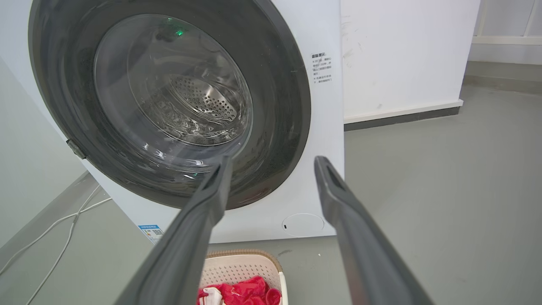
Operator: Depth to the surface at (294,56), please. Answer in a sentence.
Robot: The surface at (294,56) appears at a camera distance of 283 millimeters.
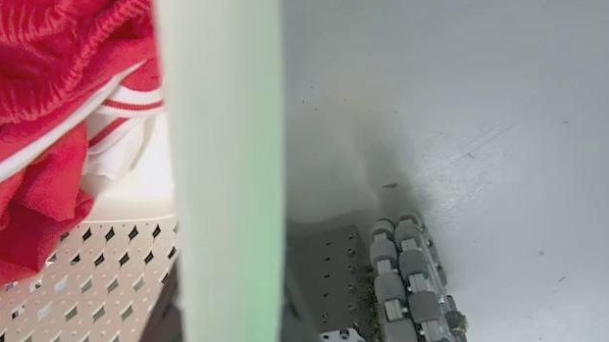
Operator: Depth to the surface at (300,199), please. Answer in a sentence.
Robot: The surface at (300,199) appears at a camera distance of 486 millimeters.
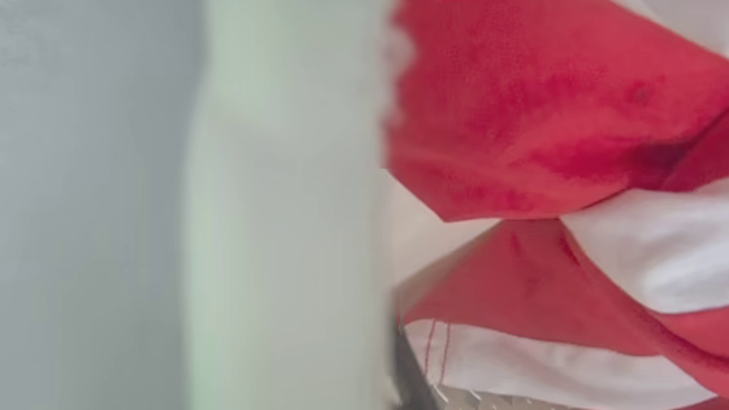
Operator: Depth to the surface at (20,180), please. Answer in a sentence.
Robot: The surface at (20,180) appears at a camera distance of 287 millimeters.
